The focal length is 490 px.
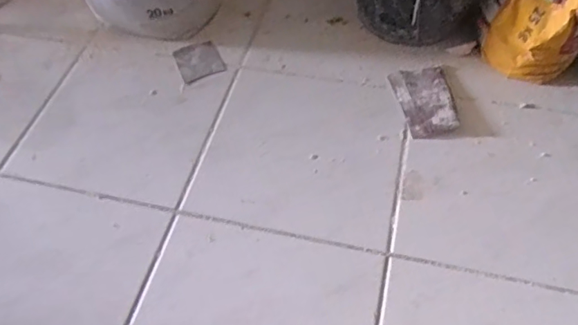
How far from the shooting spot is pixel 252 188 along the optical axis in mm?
725

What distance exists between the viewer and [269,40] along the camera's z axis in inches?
35.92

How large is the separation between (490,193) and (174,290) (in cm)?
45.4

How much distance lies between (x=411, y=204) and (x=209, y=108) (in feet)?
1.20

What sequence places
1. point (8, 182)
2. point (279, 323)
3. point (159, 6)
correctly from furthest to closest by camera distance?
1. point (159, 6)
2. point (8, 182)
3. point (279, 323)

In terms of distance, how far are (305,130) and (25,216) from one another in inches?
16.88

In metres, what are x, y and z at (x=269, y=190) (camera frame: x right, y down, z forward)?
(-0.029, 0.041, 0.720)

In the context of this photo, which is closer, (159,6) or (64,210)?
(64,210)

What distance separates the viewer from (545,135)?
0.74m

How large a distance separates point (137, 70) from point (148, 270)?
39.2 cm

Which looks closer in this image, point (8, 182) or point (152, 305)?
point (152, 305)

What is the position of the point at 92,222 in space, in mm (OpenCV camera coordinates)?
(-278, 85, 699)

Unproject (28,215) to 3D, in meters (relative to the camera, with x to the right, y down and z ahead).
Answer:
(-0.374, 0.076, 0.706)

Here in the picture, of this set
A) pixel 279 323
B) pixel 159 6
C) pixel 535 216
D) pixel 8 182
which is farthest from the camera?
pixel 159 6

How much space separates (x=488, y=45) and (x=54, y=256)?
0.75 meters

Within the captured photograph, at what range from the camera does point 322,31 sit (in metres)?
0.92

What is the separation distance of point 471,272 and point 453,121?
24.2 cm

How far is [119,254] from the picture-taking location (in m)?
0.67

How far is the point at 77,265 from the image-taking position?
0.66 meters

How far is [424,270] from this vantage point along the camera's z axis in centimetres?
63.8

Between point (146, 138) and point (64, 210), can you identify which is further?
point (146, 138)

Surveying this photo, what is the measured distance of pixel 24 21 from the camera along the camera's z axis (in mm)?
977

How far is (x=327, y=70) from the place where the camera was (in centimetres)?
84.6
